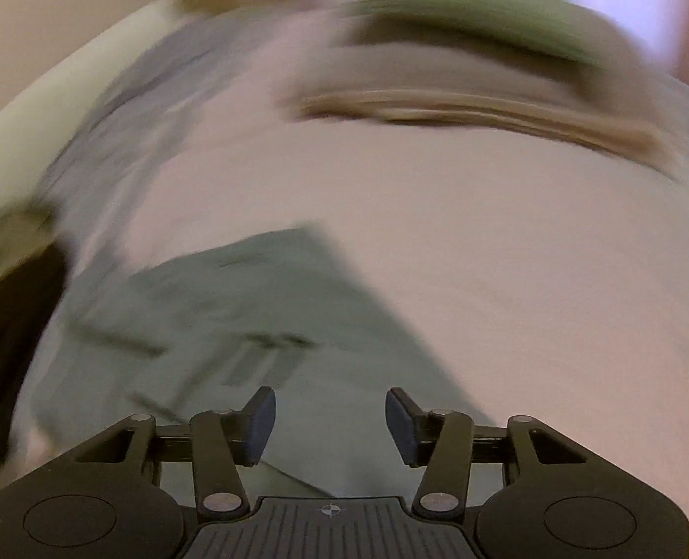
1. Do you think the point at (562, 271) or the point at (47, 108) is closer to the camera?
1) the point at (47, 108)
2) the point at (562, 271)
2
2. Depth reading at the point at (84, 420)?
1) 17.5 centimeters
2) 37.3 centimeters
2
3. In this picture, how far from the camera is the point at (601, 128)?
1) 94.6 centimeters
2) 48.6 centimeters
2
